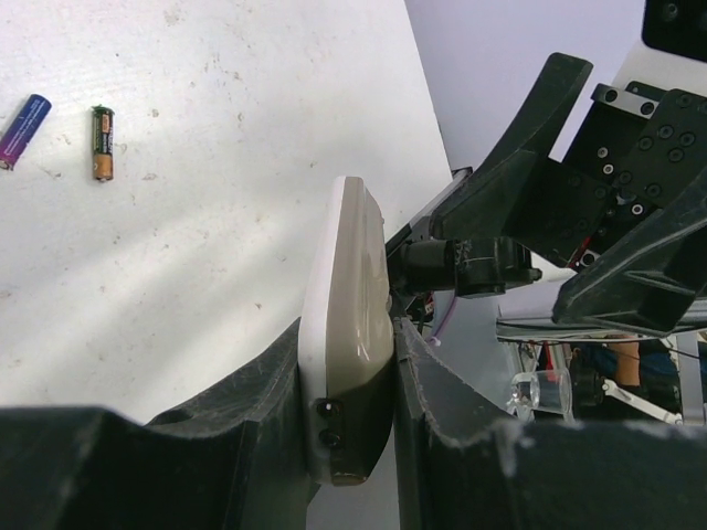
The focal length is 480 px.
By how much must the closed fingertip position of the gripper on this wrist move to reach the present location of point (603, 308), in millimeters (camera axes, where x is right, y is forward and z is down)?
(103, 45, -1)

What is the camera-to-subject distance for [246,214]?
380 millimetres

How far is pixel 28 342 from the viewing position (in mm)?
246

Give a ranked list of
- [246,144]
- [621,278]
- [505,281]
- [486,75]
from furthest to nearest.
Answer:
[486,75] → [505,281] → [246,144] → [621,278]

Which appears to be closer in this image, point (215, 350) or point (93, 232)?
point (93, 232)

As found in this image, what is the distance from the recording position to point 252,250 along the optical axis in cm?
38.3

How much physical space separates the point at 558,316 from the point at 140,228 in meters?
0.250

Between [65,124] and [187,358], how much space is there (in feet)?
0.519

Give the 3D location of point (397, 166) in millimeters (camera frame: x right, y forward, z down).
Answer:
(55, 600, -124)

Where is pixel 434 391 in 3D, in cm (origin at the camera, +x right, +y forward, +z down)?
(1.5, 8.6, 2.3)

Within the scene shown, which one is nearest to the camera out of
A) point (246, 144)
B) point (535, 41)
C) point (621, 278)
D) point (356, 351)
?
point (356, 351)

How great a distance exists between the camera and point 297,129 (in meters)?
0.443

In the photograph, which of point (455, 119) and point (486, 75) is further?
point (455, 119)

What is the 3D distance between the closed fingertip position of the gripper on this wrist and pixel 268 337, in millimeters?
250

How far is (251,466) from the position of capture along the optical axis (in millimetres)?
65

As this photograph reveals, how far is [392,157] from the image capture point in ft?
1.938

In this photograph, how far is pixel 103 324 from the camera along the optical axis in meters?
0.279

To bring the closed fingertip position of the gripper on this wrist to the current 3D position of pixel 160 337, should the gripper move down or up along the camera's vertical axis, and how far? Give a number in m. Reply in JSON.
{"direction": "down", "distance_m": 0.027}

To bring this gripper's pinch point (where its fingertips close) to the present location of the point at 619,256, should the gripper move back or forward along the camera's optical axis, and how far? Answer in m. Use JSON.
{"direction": "forward", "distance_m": 0.031}

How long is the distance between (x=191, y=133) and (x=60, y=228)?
11.7cm

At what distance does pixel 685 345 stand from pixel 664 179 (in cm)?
68.3

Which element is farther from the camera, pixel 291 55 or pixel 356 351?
pixel 291 55

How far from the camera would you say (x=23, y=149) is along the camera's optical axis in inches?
9.78

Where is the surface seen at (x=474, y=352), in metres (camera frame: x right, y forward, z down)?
(0.195, 0.760, 0.141)

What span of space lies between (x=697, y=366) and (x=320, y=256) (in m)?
0.838

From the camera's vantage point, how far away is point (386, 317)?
0.126m

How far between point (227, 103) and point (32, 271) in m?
0.190
